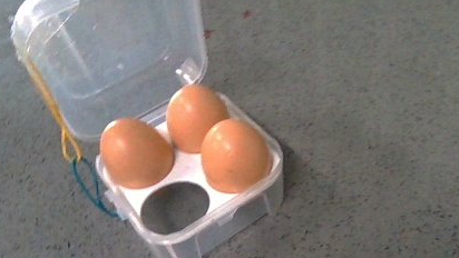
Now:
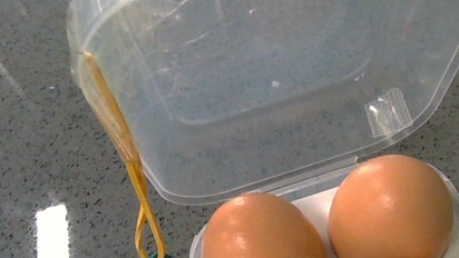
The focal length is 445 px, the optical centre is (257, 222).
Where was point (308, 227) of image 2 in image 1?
[154, 131]
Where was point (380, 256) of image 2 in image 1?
[193, 135]
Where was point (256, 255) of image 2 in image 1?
[128, 144]
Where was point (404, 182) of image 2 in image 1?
[194, 96]
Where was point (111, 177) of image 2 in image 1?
[34, 161]
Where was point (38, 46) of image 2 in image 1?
out of view
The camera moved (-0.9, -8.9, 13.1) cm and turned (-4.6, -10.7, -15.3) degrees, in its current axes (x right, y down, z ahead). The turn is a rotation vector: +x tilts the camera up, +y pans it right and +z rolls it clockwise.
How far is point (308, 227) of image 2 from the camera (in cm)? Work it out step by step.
Match in image 1: (154, 131)
Lens distortion: small
Without the rotation = (154, 131) rotated by (4.6, 10.7, 15.3) degrees = (269, 82)
Disparity in y = 82 - 227 = -145 px
Pixels from centre = 82 - 222 = -140 px
Depth = (focal length × move down - pixels from centre × move ahead) / disparity = (445 × (-8.9) - (-140) × 13.1) / (-145) = (-3960.5 - (-1834)) / (-145) = -2126.5 / (-145) = 14.7 cm
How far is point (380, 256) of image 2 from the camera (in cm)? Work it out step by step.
Match in image 1: (193, 135)
Lens distortion: small
Without the rotation = (193, 135) rotated by (4.6, 10.7, 15.3) degrees = (306, 95)
Disparity in y = 95 - 256 = -161 px
Pixels from centre = 95 - 222 = -127 px
Depth = (focal length × move down - pixels from centre × move ahead) / disparity = (445 × (-8.9) - (-127) × 13.1) / (-161) = (-3960.5 - (-1663.7)) / (-161) = -2296.8 / (-161) = 14.3 cm
